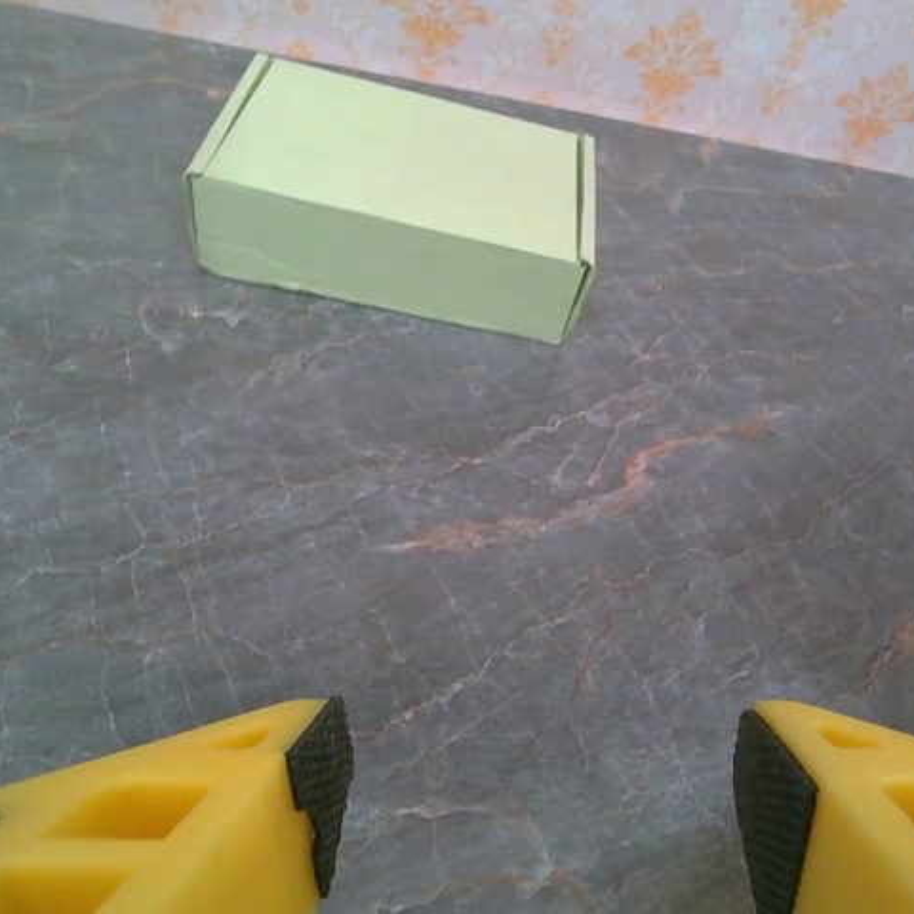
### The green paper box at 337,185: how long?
Roughly 151 millimetres

